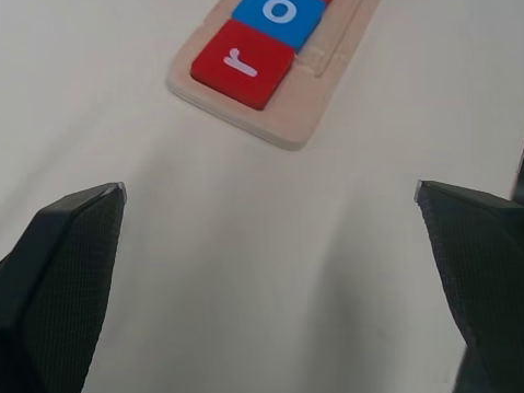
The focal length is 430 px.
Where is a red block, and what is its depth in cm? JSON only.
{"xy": [243, 62], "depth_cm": 16.2}
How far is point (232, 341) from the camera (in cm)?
12.8
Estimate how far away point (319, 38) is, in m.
0.177
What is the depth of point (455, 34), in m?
0.192
